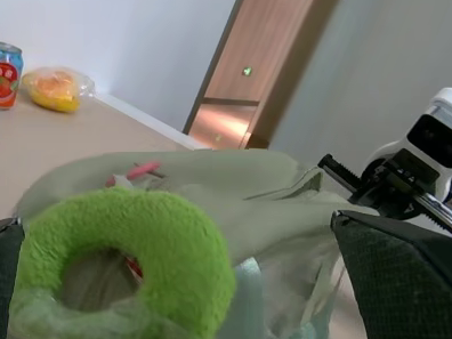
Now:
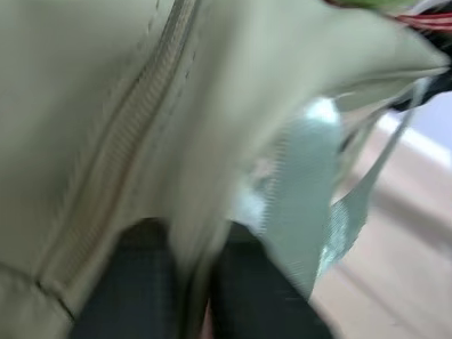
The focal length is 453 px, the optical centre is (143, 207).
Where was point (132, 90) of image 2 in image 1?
hidden
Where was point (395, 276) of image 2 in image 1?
out of view
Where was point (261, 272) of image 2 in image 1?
on the gripper
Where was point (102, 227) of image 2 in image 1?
hidden
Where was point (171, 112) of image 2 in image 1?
hidden
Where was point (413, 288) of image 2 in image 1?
out of view
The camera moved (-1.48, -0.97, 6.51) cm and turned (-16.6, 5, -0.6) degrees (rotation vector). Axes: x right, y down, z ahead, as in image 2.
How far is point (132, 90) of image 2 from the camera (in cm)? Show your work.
In image 1: hidden, so can't triangulate
Depth: about 9.5 cm
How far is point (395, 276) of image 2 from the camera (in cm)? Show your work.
In image 1: out of view, so can't triangulate
Depth: about 34.0 cm
